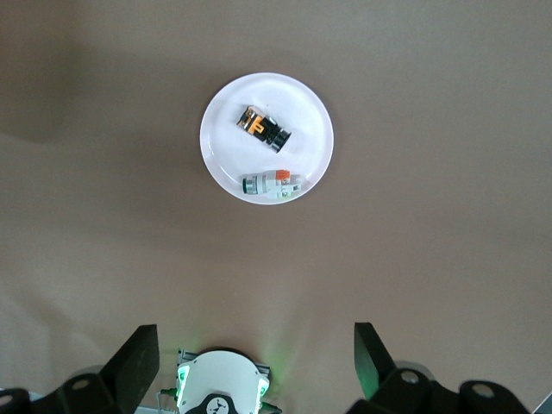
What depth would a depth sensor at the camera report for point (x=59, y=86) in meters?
0.451

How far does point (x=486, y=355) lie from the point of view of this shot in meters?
0.649

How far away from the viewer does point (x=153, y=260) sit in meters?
0.573

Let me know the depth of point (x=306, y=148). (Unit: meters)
0.476

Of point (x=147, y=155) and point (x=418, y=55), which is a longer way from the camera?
point (x=147, y=155)

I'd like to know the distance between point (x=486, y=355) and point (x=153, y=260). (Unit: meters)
0.657

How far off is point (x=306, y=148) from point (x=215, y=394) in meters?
0.454

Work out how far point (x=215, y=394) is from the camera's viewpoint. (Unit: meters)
0.585

